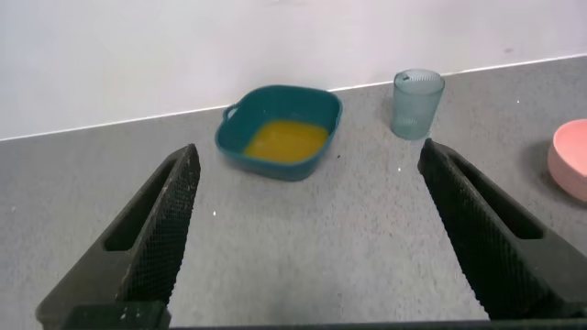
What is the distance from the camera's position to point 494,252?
0.08 meters

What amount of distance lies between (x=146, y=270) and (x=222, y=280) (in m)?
0.40

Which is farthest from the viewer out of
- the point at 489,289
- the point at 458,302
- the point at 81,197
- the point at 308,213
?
the point at 81,197

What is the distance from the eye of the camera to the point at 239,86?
726 millimetres

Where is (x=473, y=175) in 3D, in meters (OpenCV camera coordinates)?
(0.061, 0.004, 0.096)

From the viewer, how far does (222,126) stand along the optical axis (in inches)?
22.04

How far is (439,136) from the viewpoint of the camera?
56.8cm

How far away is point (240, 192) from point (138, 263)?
18.93 inches

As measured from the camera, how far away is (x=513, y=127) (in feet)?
1.82

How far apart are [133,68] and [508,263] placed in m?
0.78

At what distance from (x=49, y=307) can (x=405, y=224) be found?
46.1 cm

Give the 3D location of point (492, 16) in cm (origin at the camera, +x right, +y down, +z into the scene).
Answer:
(42.9, -30.9, 61.2)

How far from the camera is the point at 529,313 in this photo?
68 mm

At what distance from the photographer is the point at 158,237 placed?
0.08m

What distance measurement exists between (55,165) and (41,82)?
0.21 metres

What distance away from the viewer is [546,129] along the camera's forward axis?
0.54 metres

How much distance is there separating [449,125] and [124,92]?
74.8cm

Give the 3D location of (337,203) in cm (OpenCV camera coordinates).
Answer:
(8.5, 6.6, 50.1)

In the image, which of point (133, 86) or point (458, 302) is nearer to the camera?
point (458, 302)

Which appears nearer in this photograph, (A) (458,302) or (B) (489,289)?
(B) (489,289)

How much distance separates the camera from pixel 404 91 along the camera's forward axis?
50.9 cm

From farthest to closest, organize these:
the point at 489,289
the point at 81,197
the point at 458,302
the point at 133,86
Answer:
the point at 133,86
the point at 81,197
the point at 458,302
the point at 489,289
